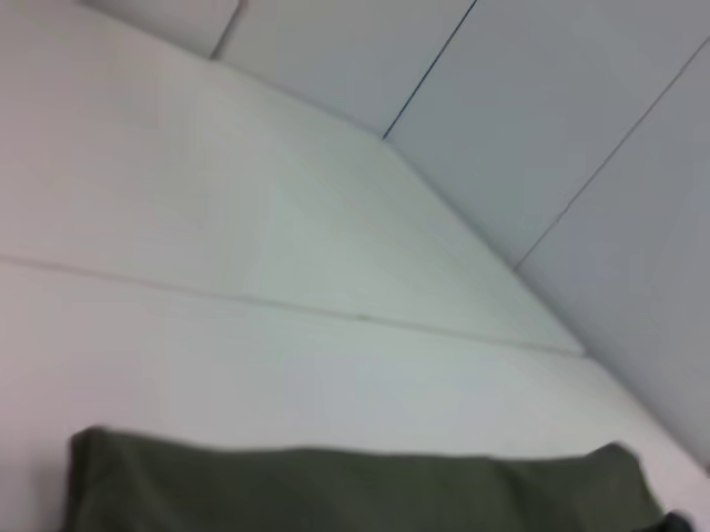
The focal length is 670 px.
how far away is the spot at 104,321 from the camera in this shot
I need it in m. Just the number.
0.411
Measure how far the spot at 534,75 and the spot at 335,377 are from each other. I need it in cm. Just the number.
78.6
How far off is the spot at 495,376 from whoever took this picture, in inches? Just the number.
27.6
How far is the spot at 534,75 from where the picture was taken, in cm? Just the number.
111.2
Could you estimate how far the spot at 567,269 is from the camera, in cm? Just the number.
103.7
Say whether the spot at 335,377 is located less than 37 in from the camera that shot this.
yes
